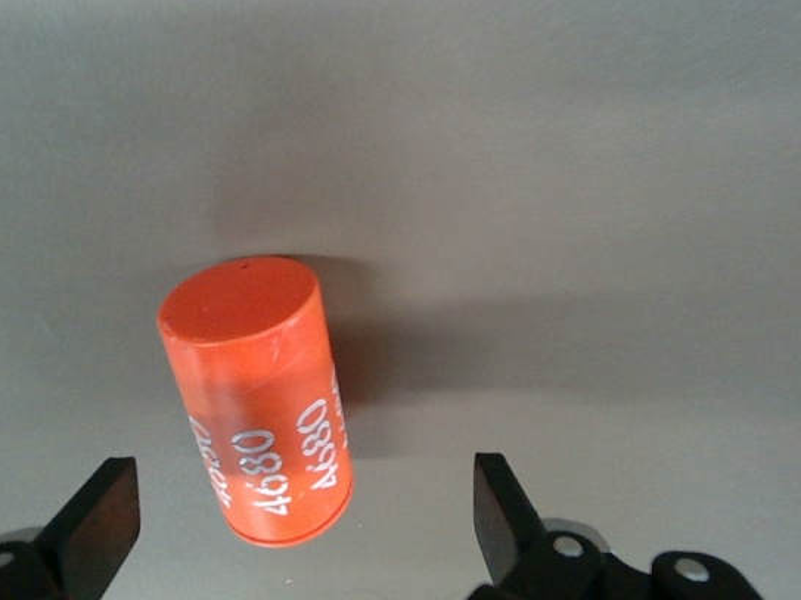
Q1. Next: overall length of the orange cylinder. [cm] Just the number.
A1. 8.9

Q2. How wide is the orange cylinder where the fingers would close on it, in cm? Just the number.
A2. 4.3

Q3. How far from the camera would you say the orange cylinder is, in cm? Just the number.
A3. 14.6

